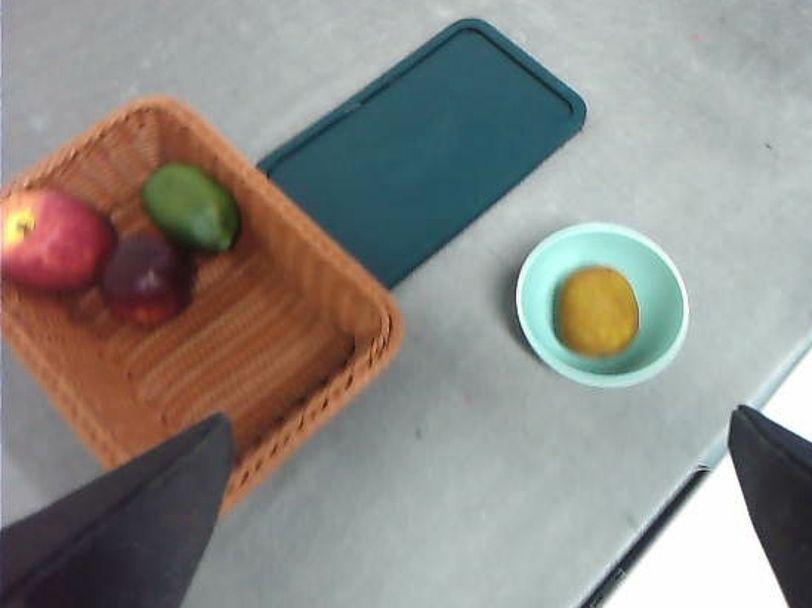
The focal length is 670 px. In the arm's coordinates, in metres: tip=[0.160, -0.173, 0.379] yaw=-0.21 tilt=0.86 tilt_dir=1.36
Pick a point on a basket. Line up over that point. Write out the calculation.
Basket: pixel (298, 357)
Going straight down, the gripper lands at: (490, 581)
Offset right in the picture ≈ -0.140 m
Offset up in the picture ≈ 0.147 m
Picture right, in the arm's axes = (cos(yaw), sin(yaw)) = (cos(-0.21), sin(-0.21)) = (0.978, -0.208)
Picture up, in the arm's axes = (-sin(yaw), cos(yaw)) = (0.208, 0.978)
Move = offset right × picture right + offset up × picture up = -0.140 × (0.978, -0.208) + 0.147 × (0.208, 0.978) = (-0.106, 0.173) m
Goal = tip + move = (0.160, -0.173) + (-0.106, 0.173) = (0.054, 0.000) m
Length of the move = √((-0.106)² + 0.173²) = 0.203 m
Lined up to begin with (within 0.02 m)? 0.203 ≥ 0.02, so no
